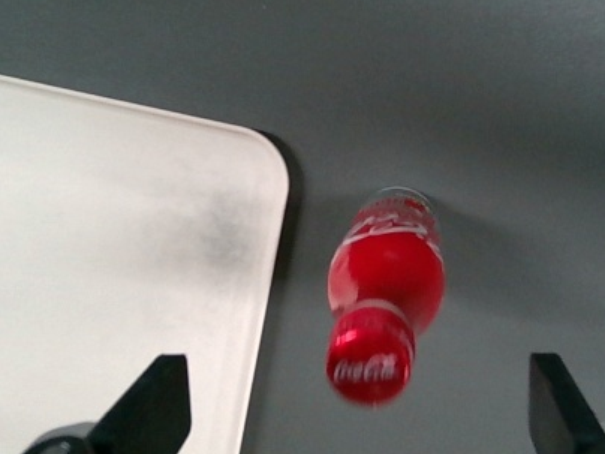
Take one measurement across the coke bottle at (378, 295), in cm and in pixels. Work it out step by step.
Physical span ≈ 4.6 cm
Endpoints: (328, 294), (440, 297)
Span in pixels = √((440 - 328)² + (297 - 294)²) = 112 px
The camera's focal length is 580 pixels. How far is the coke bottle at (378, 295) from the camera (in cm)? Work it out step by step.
Distance from the camera = focal length × physical span / span in pixels = 580 × 4.6 / 112 = 23.8 cm
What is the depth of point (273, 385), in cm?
37.4
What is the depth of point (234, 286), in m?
0.366
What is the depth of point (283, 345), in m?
0.370
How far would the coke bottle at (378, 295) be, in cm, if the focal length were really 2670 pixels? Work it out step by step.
Distance from the camera = focal length × physical span / span in pixels = 2670 × 4.6 / 112 = 109.7 cm
